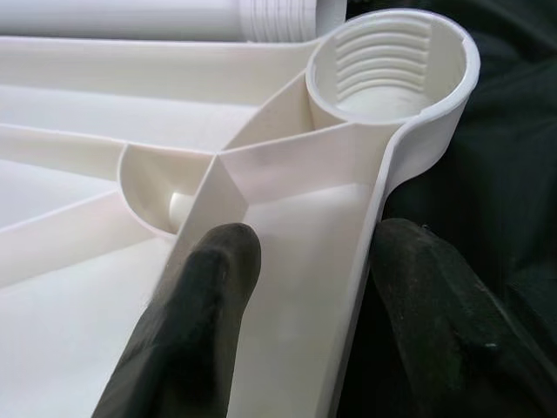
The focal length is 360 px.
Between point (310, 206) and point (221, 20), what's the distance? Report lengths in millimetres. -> 92 millimetres.
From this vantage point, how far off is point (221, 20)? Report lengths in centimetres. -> 15.7 centimetres.
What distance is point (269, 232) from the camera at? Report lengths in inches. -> 5.6 inches.
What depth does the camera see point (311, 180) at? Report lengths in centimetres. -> 13.8 centimetres.
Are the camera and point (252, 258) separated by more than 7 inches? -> No.
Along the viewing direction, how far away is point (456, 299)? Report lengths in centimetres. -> 6.1 centimetres.
